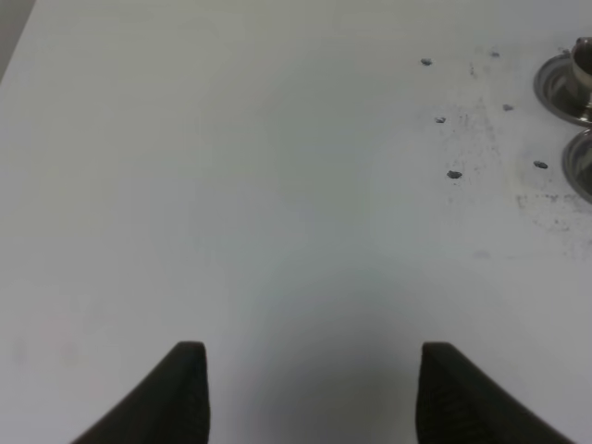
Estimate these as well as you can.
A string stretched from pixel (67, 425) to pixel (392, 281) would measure 22.9 cm.
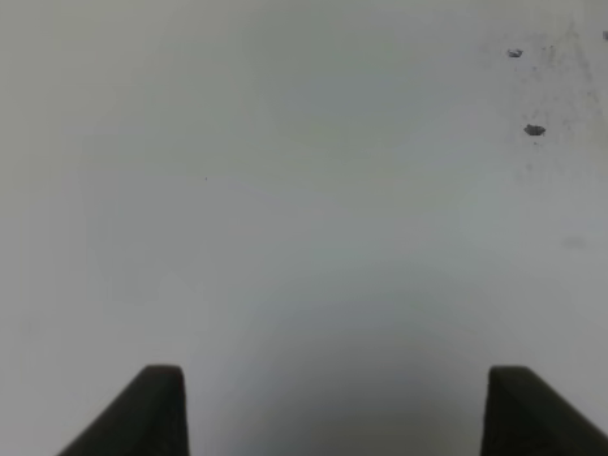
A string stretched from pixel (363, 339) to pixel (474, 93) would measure 17.4 cm.
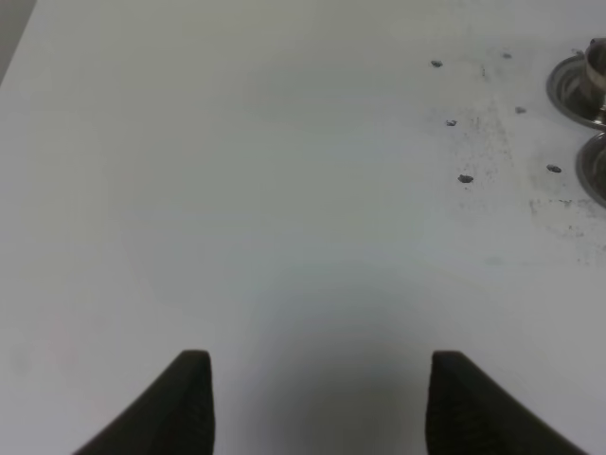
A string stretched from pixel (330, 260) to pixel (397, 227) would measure 5.7 cm.
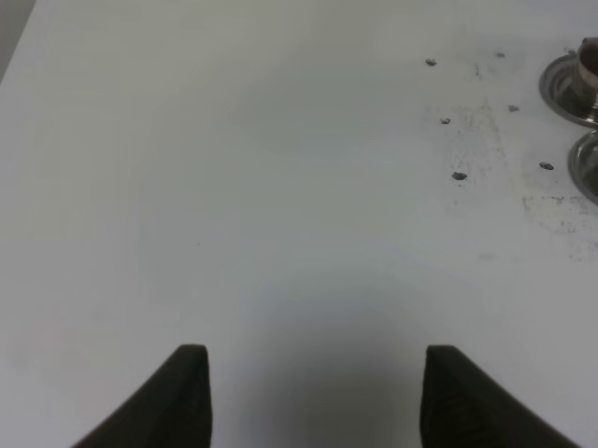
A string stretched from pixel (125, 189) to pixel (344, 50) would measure 24.7 cm.
